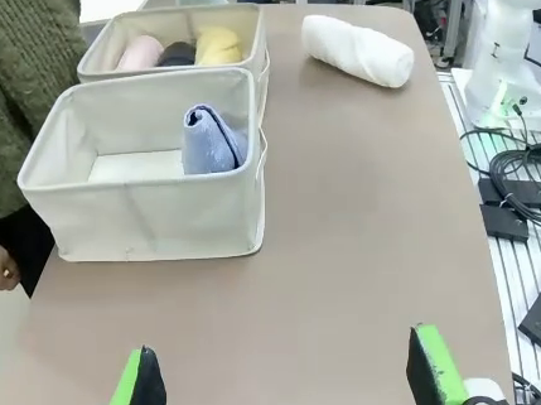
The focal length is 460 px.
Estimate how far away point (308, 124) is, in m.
0.735
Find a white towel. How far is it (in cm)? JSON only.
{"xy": [367, 54], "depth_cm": 75.0}
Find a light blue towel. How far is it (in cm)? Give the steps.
Position in the image: (216, 149)
Edge pixels: (214, 111), (214, 172)
Size in the image = 172 - 111 = 61 px
Actual size: about 6.6 cm
Distance = focal length * actual size / size in the image = 460 * 6.6 / 61 = 49.8 cm
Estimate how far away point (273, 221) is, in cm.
61.1
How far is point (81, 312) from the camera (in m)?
0.547
